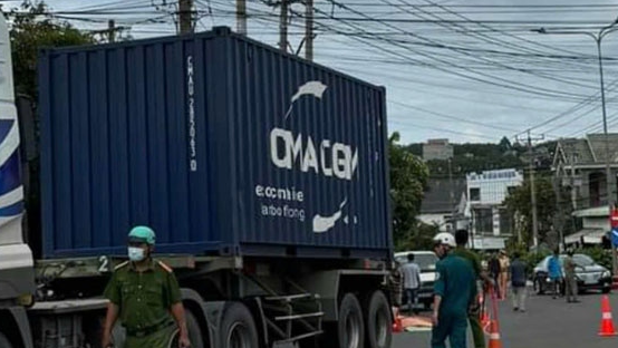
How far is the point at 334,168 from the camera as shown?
18.0 metres

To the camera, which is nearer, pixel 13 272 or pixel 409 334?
pixel 13 272

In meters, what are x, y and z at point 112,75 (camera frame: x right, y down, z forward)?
(-2.11, -1.06, 15.01)

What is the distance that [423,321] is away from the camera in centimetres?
3444

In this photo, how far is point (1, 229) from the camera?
36.7 feet

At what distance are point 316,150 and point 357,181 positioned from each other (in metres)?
1.80

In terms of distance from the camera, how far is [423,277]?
132 ft

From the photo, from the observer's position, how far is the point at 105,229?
15.0 meters

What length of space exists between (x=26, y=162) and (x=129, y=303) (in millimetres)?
1652

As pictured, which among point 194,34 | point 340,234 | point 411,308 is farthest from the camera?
point 411,308

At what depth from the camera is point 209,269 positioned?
47.4 feet

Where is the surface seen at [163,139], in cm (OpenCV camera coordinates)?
(-153, -36, 1480)

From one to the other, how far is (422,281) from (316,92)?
22.9 m

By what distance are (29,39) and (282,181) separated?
1288cm

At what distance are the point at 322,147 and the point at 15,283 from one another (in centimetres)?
696

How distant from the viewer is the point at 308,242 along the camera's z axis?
55.5ft

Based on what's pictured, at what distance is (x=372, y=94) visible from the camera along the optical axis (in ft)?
65.1

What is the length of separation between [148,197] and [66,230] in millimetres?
1098

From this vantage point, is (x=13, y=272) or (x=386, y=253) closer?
(x=13, y=272)

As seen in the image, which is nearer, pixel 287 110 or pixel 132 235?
pixel 132 235

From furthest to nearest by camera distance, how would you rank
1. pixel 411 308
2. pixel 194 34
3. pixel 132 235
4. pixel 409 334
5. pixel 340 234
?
pixel 411 308, pixel 409 334, pixel 340 234, pixel 194 34, pixel 132 235

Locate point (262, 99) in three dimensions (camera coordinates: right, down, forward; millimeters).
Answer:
(-512, -819, 15534)

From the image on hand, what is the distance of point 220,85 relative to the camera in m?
14.6
